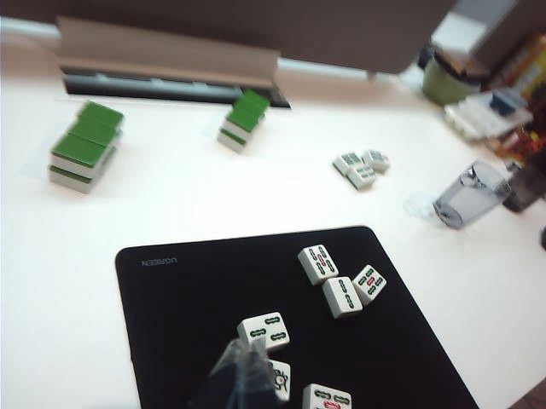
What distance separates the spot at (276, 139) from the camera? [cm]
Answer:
64.6
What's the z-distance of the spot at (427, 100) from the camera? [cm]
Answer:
104.4
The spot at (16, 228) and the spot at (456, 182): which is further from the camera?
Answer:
spot at (456, 182)
